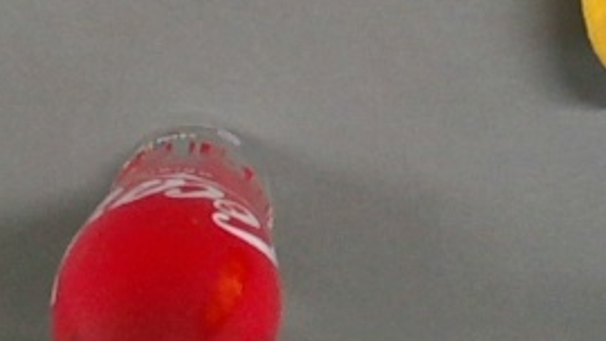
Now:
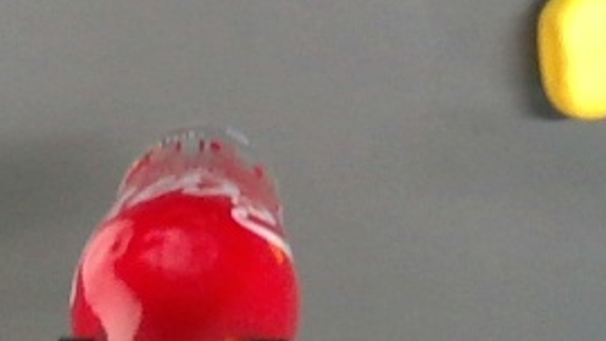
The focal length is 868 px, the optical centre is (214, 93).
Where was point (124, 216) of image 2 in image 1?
moved
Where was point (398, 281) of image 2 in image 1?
out of view
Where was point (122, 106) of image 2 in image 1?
out of view
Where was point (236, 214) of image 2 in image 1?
moved
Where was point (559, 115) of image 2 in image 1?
out of view
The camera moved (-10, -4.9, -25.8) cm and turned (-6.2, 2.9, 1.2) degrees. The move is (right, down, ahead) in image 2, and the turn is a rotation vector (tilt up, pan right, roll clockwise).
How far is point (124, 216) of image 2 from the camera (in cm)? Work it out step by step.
Match in image 1: it moved, so can't triangulate
Depth ≈ 18.2 cm
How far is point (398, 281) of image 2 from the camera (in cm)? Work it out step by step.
Match in image 1: out of view, so can't triangulate
Depth ≈ 58.0 cm
